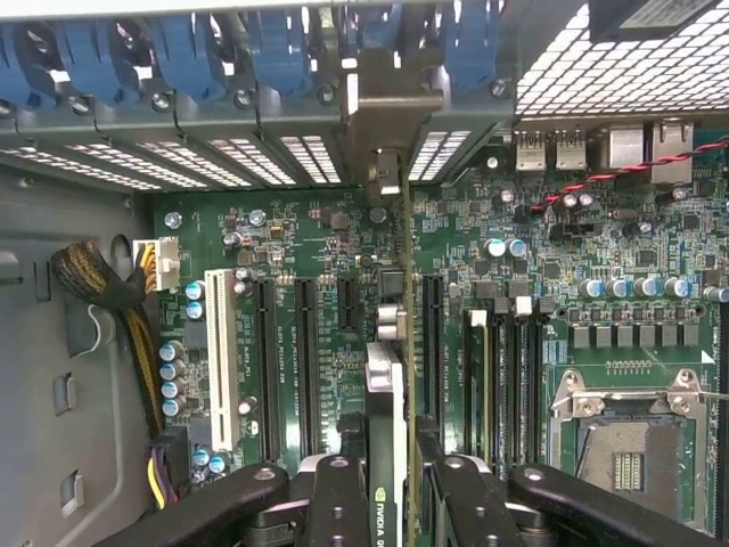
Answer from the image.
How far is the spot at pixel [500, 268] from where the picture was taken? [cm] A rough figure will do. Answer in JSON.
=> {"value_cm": 22}
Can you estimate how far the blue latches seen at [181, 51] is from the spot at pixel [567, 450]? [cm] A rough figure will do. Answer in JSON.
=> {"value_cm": 23}
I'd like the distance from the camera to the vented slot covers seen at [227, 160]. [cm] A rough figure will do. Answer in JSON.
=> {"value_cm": 15}
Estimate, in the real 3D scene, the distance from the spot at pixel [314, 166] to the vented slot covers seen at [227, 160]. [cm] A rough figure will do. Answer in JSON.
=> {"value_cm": 3}
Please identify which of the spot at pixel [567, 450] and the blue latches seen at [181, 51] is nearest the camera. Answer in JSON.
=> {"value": "blue latches seen at [181, 51]"}
